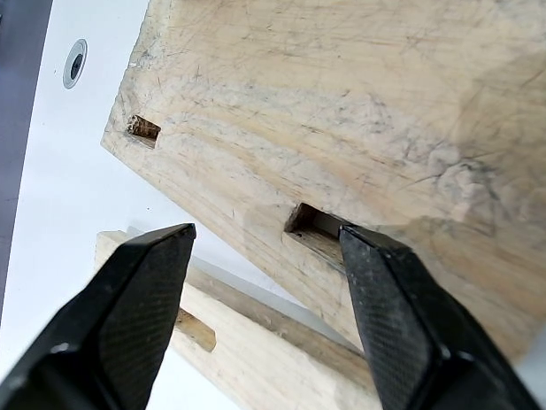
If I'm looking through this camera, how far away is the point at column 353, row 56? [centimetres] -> 10.7
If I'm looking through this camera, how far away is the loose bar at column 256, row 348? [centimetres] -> 11.8
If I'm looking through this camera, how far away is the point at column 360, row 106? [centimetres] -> 10.3
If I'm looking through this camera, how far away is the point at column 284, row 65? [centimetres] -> 12.4
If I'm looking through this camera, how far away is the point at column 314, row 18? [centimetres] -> 11.8
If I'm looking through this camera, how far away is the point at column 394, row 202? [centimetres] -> 9.3
